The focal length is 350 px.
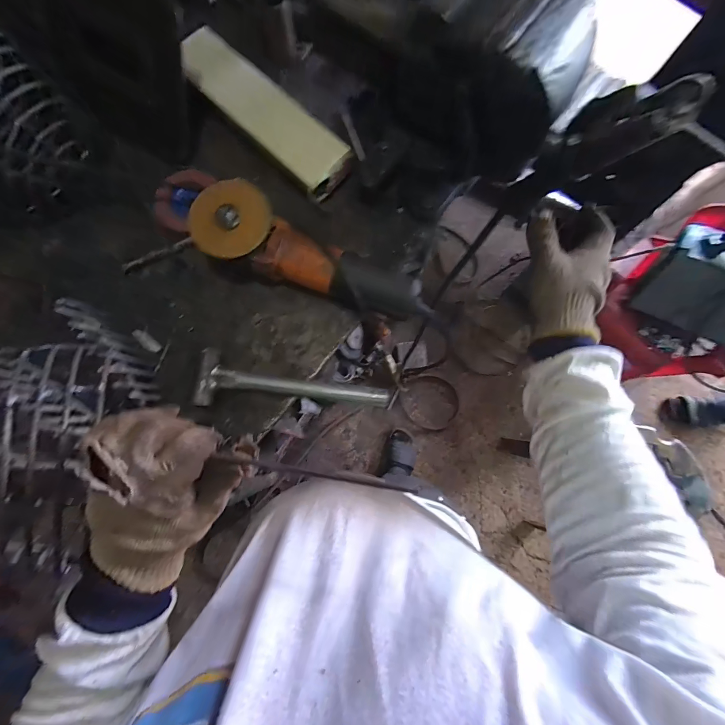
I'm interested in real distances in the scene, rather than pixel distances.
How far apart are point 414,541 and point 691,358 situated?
133.6 cm

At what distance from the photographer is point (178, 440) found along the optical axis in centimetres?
25.3

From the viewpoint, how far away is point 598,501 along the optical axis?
290mm

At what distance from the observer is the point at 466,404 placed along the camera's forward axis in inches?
53.08

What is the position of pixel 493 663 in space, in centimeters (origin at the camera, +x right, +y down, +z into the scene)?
(6.9, 16.0, 18.5)

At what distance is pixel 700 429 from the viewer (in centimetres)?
129.6

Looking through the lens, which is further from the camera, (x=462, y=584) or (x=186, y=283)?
(x=186, y=283)

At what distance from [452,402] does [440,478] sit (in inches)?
11.18

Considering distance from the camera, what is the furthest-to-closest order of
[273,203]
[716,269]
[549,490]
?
[716,269] → [273,203] → [549,490]

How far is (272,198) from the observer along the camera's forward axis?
51.4cm

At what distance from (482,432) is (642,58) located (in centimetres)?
110.0

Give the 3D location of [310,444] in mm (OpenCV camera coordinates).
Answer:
(-193, 301, 1288)

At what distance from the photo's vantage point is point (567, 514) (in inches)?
12.07

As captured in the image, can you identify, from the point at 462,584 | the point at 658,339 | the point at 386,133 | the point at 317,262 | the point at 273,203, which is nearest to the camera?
the point at 462,584

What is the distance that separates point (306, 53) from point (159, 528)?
669 mm

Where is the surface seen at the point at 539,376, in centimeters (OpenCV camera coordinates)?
(17.8, 1.4, 35.1)

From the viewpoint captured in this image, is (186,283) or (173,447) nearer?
(173,447)

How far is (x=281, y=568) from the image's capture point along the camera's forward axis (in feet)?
0.881

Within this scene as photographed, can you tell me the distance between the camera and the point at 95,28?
424 mm

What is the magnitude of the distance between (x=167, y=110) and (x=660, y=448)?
1.245 metres

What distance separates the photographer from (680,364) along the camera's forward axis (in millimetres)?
1162

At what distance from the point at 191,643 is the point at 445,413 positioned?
1176mm

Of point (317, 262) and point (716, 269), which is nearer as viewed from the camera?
point (317, 262)
